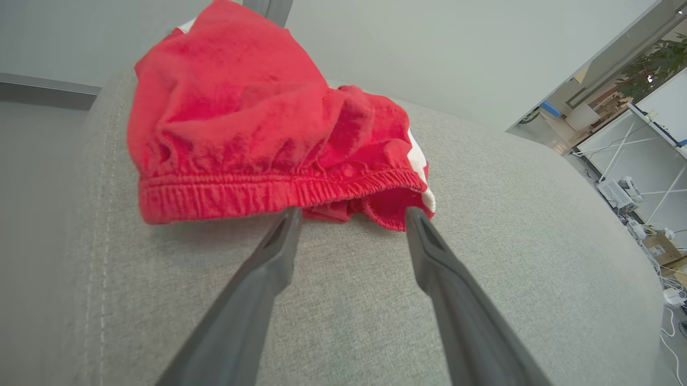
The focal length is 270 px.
Q1. How far does the camera sit from the grey seat at column 349, row 321, in cm? Just the number.
A1. 14.9

Q2. Judging from the image, how far is pixel column 491, row 118 from pixel column 210, row 47, in cm? Just the number.
A2. 98.9

